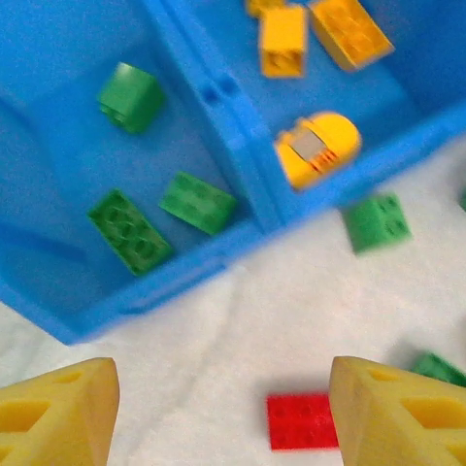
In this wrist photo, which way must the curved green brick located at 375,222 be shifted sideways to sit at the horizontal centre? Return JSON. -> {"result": "left"}
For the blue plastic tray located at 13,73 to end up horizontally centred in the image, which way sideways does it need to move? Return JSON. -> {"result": "right"}
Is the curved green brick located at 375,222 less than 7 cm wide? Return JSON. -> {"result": true}
